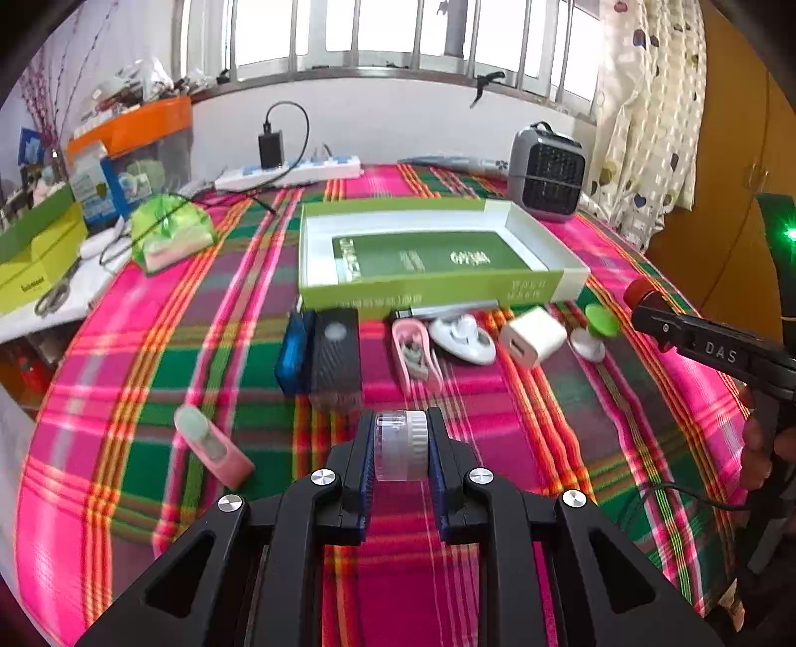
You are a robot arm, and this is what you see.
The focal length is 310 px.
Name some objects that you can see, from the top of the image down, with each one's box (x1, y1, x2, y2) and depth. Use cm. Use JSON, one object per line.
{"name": "gray portable heater", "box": [508, 122, 586, 221], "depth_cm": 32.9}
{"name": "white power strip", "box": [214, 156, 362, 191], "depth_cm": 41.0}
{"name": "green plastic bag", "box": [131, 194, 216, 275], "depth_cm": 23.6}
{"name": "green white cardboard box", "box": [299, 198, 590, 319], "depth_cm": 26.8}
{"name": "white power adapter", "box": [499, 307, 567, 369], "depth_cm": 18.3}
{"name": "white plastic hook", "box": [429, 314, 496, 365], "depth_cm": 17.8}
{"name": "pink nail clipper", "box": [392, 319, 443, 397], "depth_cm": 17.5}

